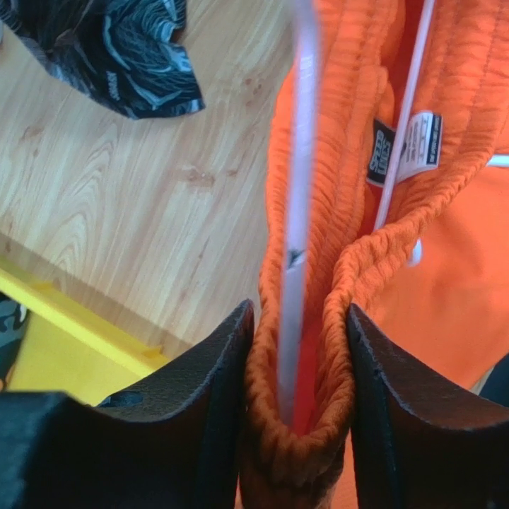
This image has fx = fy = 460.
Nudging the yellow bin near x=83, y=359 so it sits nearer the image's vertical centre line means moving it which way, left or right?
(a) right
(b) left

a

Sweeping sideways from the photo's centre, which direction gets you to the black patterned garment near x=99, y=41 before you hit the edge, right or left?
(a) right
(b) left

b

